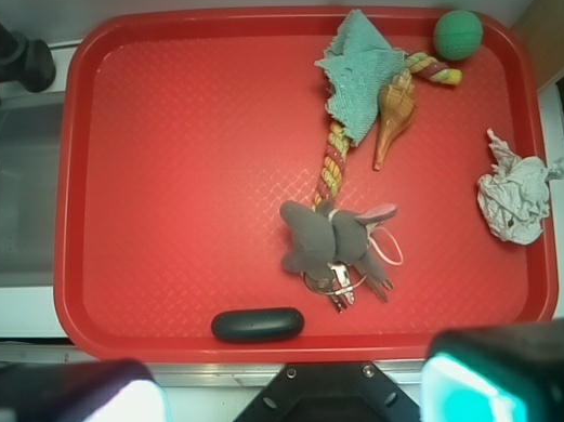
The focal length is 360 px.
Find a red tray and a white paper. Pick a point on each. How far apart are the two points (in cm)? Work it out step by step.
Red tray: pixel (175, 209), depth: about 30.2 cm
White paper: pixel (517, 194), depth: about 27.5 cm
Gap across the image: about 27.8 cm
Depth gap = 30.2 - 27.5 = 2.7 cm
Straight-line distance = sqrt(gap across the image^2 + depth gap^2) = sqrt(27.8^2 + 2.7^2) = 27.9 cm
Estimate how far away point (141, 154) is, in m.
0.306
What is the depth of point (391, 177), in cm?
30.6
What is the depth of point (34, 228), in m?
0.301
